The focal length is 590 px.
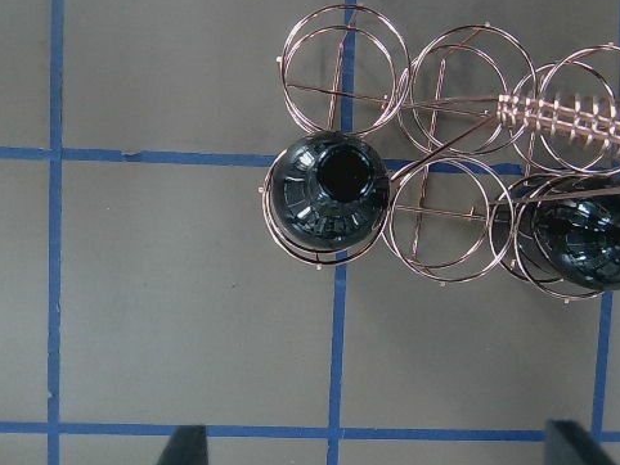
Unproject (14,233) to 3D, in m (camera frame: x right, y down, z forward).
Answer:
(-0.249, 0.000, 0.512)

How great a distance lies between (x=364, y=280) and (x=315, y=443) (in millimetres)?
152

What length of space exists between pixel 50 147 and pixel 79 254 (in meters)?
0.094

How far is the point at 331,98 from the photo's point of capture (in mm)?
501

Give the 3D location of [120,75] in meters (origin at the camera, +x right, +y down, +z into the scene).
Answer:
(-0.158, -0.131, 0.498)

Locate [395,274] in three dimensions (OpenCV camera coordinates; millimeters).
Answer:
(74, 36, 516)

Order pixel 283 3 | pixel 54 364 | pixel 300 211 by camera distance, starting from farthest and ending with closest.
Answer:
pixel 54 364 → pixel 283 3 → pixel 300 211

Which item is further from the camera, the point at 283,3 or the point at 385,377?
the point at 385,377

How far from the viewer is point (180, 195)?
509mm

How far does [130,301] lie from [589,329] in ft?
1.324

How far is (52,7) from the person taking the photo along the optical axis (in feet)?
1.614

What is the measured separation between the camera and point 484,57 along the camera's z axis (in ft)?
1.483

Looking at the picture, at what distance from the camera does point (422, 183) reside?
1.650ft

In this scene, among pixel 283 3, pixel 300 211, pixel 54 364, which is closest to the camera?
pixel 300 211

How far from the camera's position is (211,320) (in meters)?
0.521

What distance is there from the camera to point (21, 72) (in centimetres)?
49.8

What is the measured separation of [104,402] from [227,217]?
19.4cm

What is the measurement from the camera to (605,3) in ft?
1.615

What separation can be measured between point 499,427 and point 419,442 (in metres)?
0.073

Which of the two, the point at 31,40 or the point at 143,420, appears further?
the point at 143,420

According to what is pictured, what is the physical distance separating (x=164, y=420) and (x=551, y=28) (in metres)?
0.476

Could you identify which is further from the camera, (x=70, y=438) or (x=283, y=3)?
(x=70, y=438)

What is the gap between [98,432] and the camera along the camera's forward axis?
0.531 m
